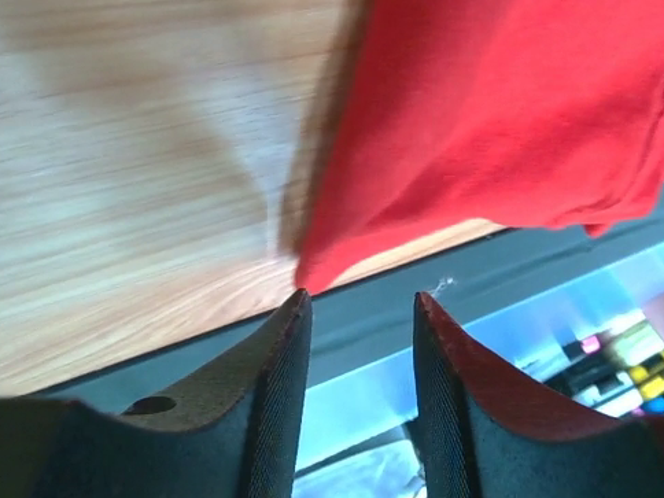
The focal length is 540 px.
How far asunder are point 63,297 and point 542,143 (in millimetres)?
129

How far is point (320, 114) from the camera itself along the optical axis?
11.2cm

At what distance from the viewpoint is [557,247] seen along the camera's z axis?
0.273 meters

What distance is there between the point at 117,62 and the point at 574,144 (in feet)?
0.395

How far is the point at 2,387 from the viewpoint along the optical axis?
16.4 centimetres

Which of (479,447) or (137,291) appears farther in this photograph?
(137,291)

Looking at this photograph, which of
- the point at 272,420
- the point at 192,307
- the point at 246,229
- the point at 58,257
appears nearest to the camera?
the point at 272,420

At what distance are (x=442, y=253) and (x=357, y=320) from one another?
0.165ft

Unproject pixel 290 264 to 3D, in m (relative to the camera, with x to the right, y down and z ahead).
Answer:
(-0.013, 0.005, 0.169)

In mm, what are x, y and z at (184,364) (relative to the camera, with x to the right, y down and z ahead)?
(-54, 42, 201)

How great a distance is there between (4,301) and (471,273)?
0.614ft

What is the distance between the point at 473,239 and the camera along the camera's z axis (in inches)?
8.71

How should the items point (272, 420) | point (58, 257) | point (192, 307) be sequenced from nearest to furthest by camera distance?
point (272, 420) < point (58, 257) < point (192, 307)

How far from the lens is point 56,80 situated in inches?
3.18

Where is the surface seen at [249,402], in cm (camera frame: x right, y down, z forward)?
(-1.1, 2.1, 7.6)

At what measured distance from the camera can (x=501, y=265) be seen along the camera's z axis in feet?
0.850

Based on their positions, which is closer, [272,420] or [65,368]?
[272,420]

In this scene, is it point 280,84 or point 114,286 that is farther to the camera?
point 114,286

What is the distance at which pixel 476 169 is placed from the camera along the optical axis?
0.456ft

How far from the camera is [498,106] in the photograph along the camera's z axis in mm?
122

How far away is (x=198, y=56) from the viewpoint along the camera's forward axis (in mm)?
87

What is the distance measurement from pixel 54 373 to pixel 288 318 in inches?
3.67
